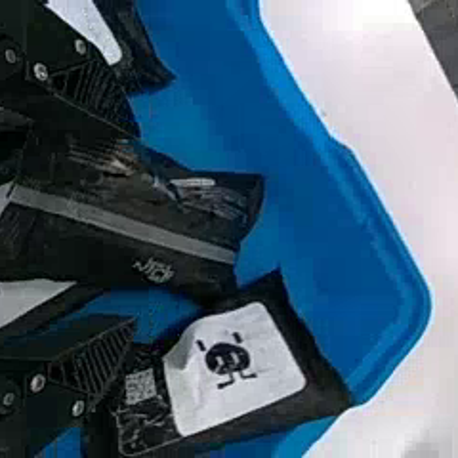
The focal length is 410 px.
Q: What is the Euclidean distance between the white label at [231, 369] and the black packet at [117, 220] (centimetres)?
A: 9 centimetres
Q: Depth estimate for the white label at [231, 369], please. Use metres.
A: 0.20 metres
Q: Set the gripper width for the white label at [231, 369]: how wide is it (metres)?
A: 0.06 metres
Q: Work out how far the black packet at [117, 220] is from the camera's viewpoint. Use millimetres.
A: 183 millimetres
